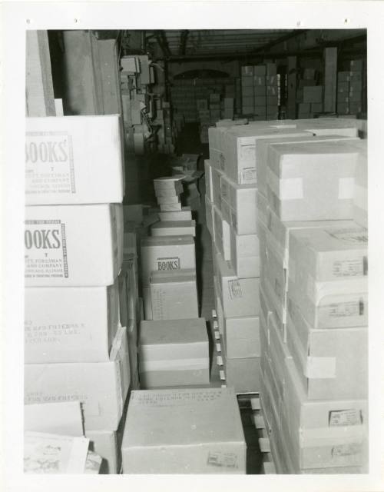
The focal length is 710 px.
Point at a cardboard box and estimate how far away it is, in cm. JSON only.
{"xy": [182, 434], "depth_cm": 249.2}
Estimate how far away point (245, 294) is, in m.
3.551
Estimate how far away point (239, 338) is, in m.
3.584
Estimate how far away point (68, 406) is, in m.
2.521
